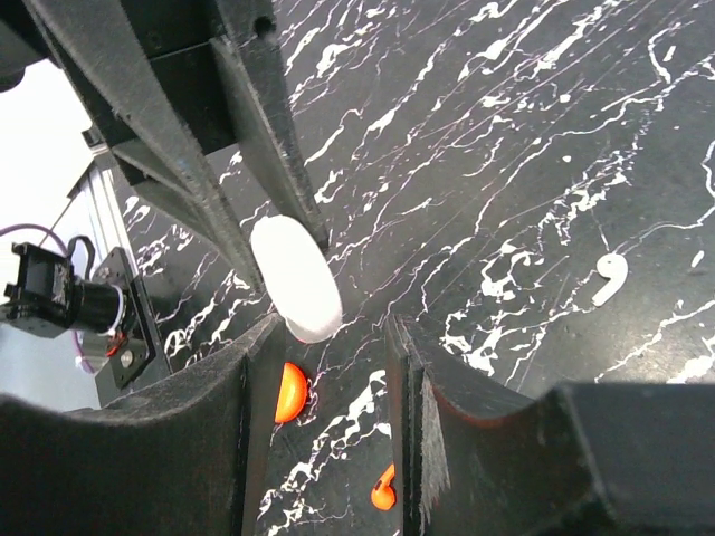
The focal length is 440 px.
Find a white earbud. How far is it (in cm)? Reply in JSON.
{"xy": [611, 265], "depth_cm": 26.9}
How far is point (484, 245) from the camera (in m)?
0.320
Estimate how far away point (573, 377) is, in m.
0.267
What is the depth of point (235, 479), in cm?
8.6
